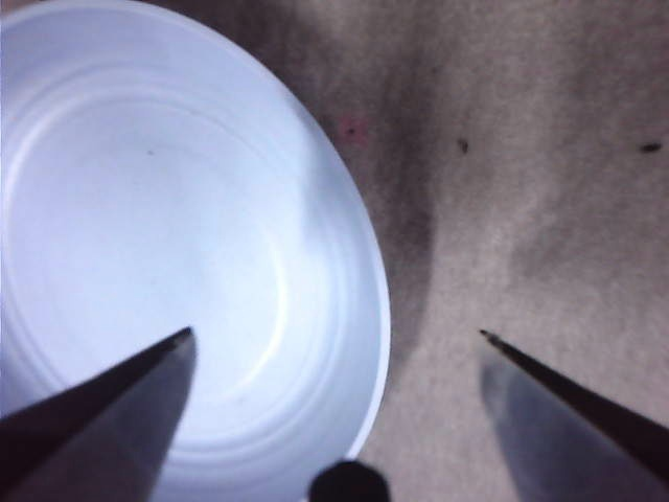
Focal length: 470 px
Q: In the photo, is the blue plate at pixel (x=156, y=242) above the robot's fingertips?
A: yes
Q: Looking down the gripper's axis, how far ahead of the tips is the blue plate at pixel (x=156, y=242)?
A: 69 millimetres
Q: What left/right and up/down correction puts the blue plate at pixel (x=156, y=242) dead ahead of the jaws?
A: 77 millimetres to the left, then 4 millimetres up
